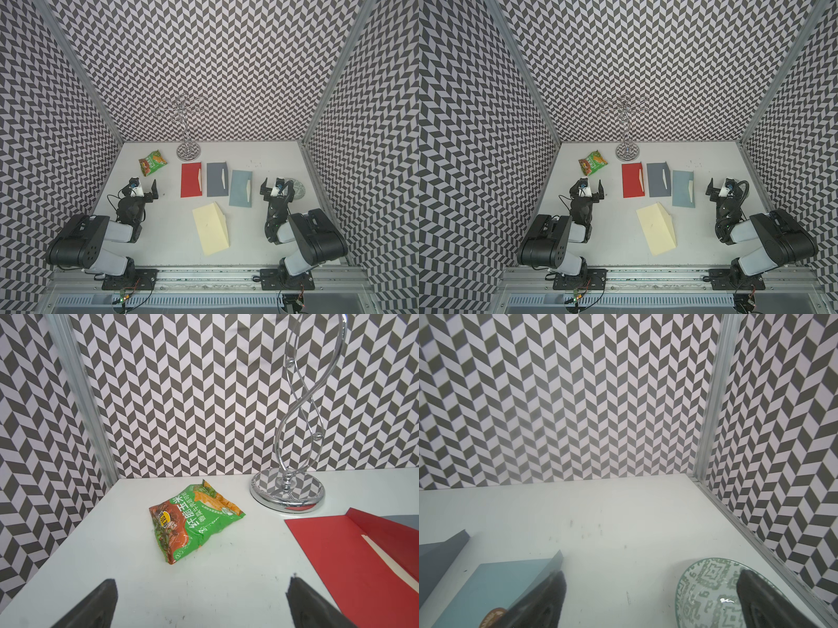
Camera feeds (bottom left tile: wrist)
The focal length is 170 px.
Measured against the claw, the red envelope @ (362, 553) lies right.
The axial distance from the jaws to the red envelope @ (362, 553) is 0.124 meters.
